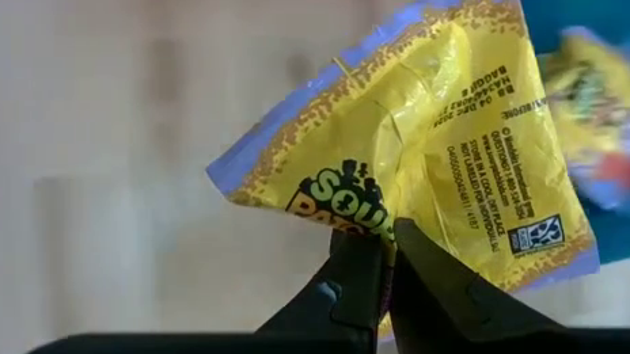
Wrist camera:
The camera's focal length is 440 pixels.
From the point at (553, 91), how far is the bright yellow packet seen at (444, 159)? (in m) Approx. 0.151 m.
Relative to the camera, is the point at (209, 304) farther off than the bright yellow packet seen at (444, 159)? Yep.
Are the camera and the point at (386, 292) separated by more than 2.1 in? Yep.
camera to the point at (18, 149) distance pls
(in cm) Approx. 21.2 cm.
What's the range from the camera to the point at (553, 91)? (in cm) Approx. 21.6 cm.
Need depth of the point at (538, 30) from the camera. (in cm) Approx. 22.9 cm.
